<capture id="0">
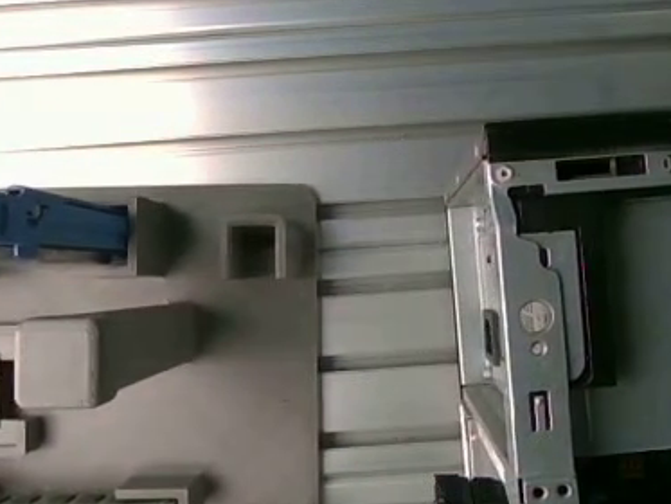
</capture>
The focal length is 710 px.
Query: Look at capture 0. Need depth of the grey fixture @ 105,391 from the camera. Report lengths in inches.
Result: 9.6 inches
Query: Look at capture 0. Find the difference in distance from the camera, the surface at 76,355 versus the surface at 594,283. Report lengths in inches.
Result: 1.5 inches
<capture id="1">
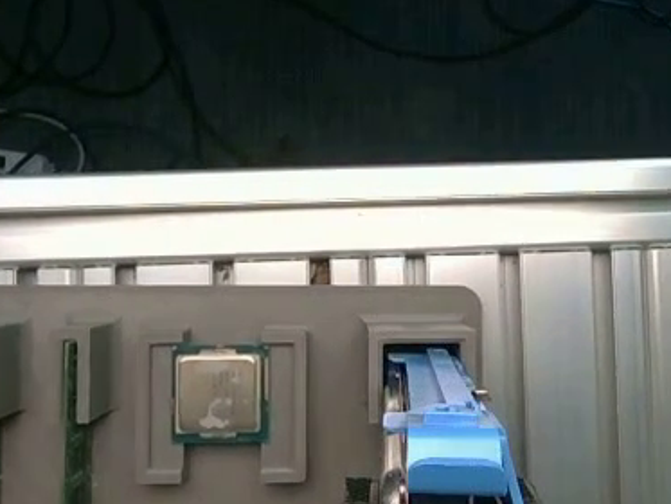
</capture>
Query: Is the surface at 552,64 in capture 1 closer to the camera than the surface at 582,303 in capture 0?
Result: No
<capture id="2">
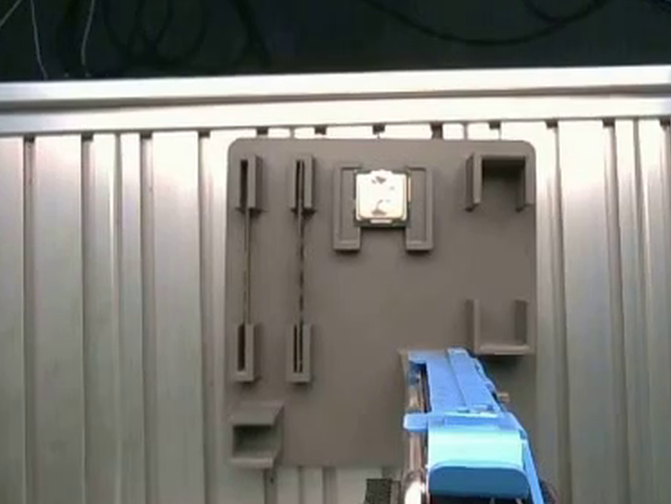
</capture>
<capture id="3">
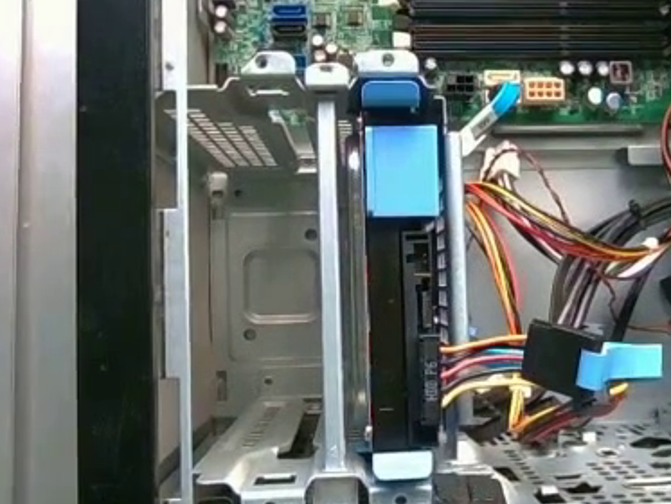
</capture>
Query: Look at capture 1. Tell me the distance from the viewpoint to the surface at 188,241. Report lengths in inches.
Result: 11.9 inches
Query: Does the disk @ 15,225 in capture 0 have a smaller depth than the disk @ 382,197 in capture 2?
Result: Yes
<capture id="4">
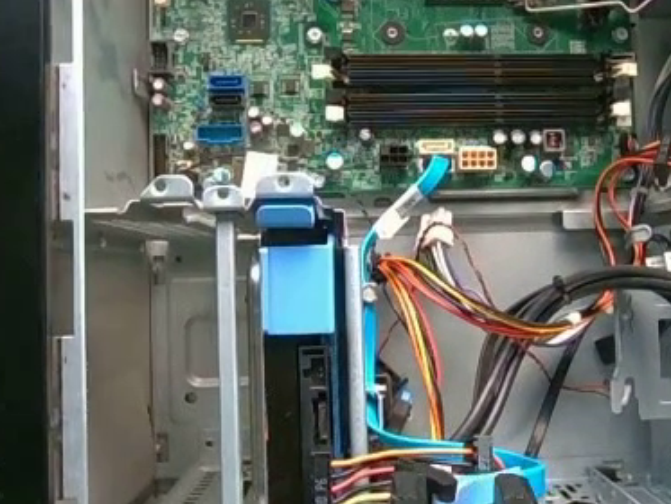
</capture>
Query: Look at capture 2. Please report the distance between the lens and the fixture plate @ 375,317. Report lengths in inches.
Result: 18.6 inches
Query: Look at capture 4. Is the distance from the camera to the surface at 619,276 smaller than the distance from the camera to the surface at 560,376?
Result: Yes
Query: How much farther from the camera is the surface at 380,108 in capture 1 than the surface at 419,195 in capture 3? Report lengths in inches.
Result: 35.7 inches
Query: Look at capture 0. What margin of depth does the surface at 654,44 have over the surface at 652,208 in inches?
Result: 6.0 inches
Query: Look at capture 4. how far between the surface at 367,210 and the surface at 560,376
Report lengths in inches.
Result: 5.3 inches
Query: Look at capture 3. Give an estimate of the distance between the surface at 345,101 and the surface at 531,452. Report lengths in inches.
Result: 7.2 inches
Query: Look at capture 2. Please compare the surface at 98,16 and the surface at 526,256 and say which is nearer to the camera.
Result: The surface at 526,256
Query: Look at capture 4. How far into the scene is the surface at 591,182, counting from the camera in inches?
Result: 14.3 inches
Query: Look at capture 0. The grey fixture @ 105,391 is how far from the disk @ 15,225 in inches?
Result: 2.4 inches
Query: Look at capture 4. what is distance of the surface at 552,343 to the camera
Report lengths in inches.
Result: 13.7 inches
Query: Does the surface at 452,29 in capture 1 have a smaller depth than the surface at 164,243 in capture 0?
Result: No
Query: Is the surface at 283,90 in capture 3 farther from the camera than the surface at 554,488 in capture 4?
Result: No
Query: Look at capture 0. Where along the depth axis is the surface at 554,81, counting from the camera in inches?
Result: 14.4 inches
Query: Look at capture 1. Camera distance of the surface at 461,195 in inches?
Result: 11.7 inches
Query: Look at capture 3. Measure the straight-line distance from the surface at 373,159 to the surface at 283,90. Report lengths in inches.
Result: 1.5 inches
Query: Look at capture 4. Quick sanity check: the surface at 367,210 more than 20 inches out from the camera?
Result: No
